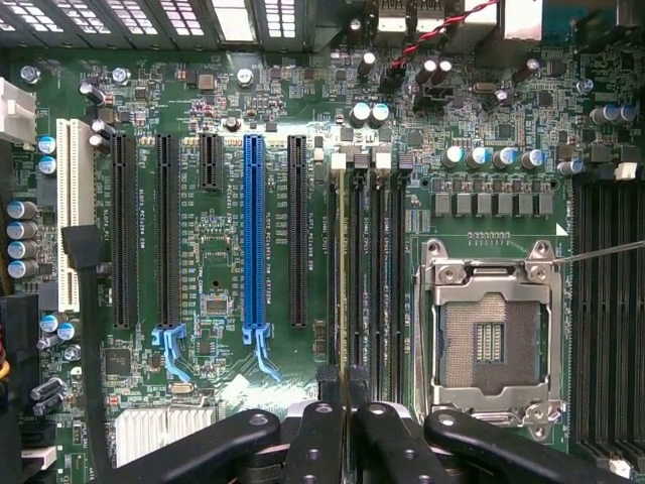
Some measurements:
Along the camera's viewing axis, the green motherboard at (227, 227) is 0.193 meters out.
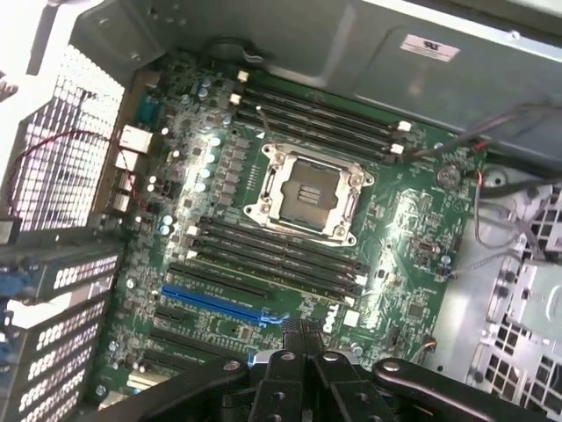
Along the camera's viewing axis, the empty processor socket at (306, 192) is 0.307 meters out.
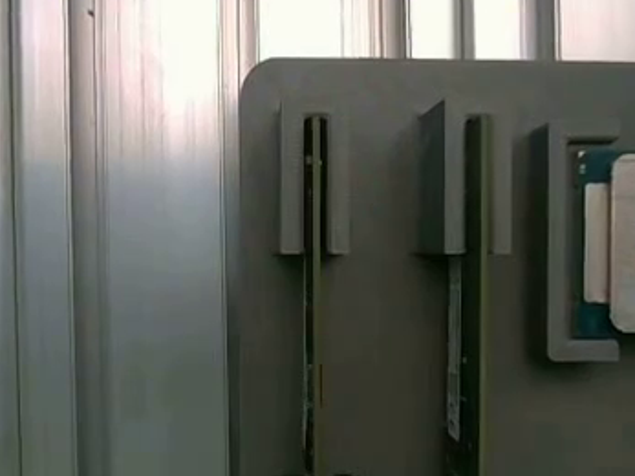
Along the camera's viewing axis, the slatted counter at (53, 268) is 0.183 meters out.
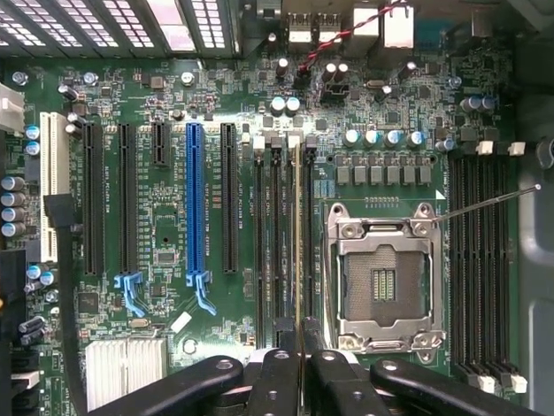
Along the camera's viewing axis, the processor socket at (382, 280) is 0.219 meters out.
